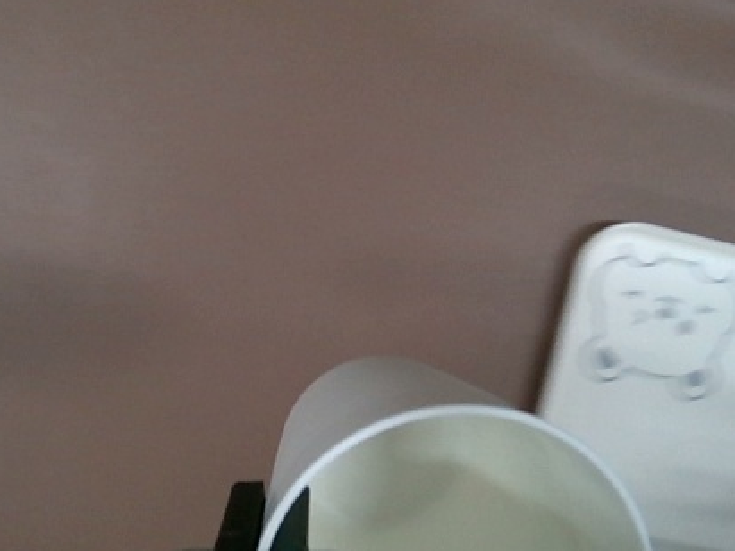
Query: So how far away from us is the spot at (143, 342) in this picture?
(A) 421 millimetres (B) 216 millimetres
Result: A
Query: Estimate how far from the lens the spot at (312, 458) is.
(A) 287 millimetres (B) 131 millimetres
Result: B
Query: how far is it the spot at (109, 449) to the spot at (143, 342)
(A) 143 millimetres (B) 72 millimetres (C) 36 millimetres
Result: B
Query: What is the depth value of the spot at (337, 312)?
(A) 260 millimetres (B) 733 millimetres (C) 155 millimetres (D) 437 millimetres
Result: D
